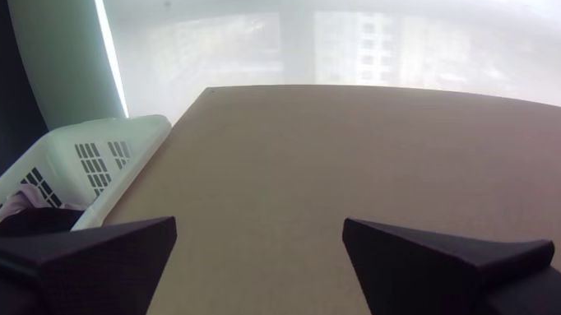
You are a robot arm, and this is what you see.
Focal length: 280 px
[request] What's the camera depth reading for the spot at pixel (402, 82), in centimetres? No need to be exact.
[reply] About 65 cm.
[request] What's the camera depth reading for the spot at pixel (340, 262), in centimetres? No need to be exact.
[reply] About 23 cm.
[request] What's the camera depth reading for the spot at pixel (257, 278), in centimetres? No need to be exact.
[reply] About 22 cm.
